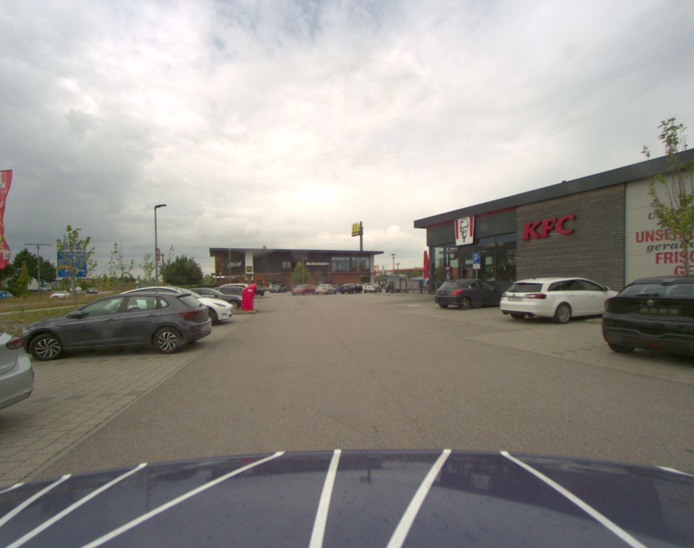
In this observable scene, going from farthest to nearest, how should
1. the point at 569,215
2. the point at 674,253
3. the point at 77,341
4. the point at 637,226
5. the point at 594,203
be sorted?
the point at 569,215 > the point at 594,203 > the point at 637,226 > the point at 674,253 > the point at 77,341

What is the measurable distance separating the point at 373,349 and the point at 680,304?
5648mm

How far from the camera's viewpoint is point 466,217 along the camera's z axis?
917 inches

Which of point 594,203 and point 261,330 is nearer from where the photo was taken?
point 261,330

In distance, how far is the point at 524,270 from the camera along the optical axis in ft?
63.0

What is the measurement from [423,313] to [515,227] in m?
9.01

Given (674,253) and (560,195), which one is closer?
(674,253)

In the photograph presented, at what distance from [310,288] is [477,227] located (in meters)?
25.7

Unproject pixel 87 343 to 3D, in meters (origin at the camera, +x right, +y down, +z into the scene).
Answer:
(-5.74, 1.53, 6.90)

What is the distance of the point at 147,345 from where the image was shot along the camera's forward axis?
25.0 feet

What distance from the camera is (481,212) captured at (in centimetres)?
2187

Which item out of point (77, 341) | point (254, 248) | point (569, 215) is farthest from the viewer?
point (254, 248)

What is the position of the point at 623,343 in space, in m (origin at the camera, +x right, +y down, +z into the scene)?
(4.88, 1.24, 5.84)

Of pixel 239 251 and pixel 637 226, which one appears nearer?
pixel 637 226

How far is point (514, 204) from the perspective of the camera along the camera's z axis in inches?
770

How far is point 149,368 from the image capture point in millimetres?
6548

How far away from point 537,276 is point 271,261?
61732mm

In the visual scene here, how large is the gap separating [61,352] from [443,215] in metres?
23.9

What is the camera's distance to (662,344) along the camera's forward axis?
5.28 metres

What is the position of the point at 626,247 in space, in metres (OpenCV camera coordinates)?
(12.16, -1.11, 14.59)

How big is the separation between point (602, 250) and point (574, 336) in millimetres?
8973

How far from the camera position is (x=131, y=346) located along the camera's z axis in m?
7.04

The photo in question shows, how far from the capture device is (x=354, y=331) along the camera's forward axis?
35.7 feet
